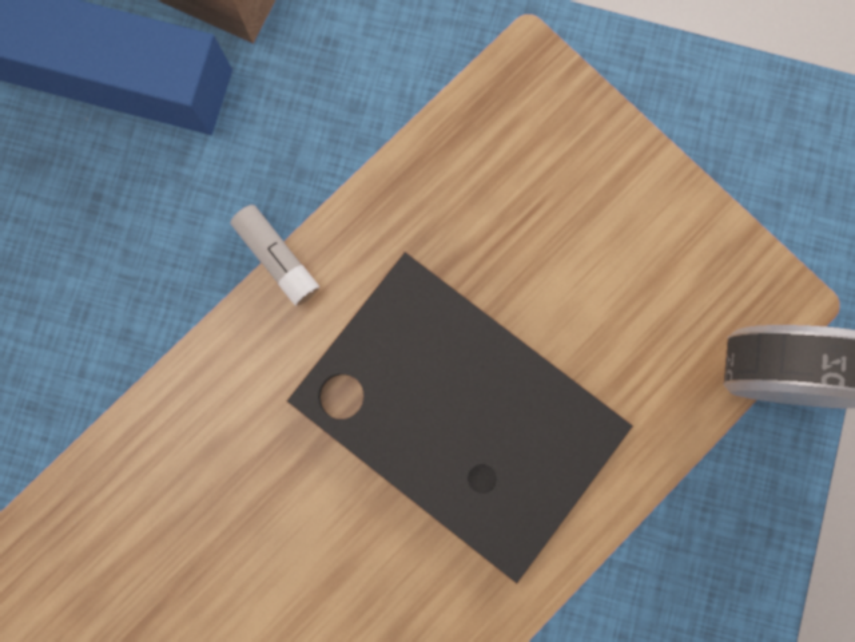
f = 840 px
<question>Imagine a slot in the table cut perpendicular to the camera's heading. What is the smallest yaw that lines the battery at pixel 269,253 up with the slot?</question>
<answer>51 deg.</answer>
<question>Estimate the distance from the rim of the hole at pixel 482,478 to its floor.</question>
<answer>0.6 cm.</answer>
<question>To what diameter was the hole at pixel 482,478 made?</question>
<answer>1.7 cm.</answer>
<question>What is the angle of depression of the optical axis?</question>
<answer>82 deg.</answer>
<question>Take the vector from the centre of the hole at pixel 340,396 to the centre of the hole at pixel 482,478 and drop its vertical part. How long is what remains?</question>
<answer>9.6 cm.</answer>
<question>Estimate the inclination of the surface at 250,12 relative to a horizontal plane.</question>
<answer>90 deg.</answer>
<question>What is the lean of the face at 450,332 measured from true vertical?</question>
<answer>90 deg.</answer>
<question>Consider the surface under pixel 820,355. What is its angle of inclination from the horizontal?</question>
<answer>16 deg.</answer>
